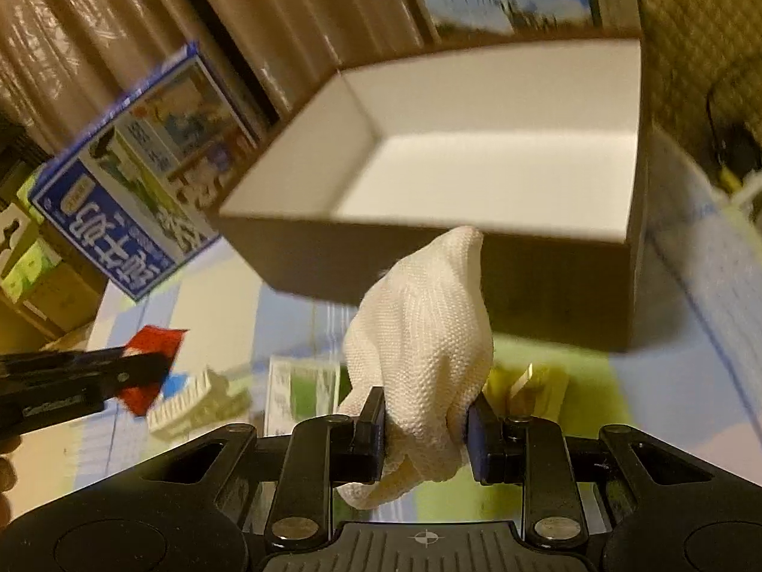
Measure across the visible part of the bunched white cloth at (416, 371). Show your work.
Actual span ≈ 8.1 cm
Endpoints: (407, 492), (426, 245)
Span in the image = √((426 − 407)² + (492 − 245)²) = 248 px
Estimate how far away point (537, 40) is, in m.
0.357
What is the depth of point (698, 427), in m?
0.232
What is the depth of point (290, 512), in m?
0.061
